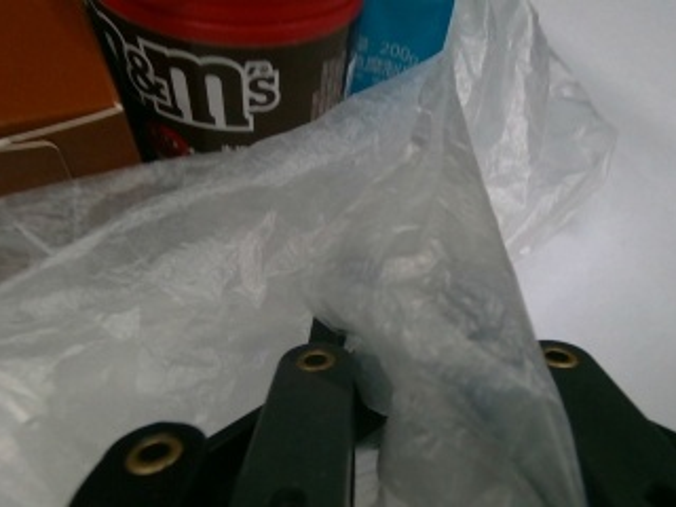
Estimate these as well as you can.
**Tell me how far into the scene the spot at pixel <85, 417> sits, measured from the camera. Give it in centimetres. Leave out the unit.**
8.5

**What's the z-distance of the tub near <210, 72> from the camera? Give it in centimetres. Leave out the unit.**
10.0

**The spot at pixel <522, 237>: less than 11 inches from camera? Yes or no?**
Yes.

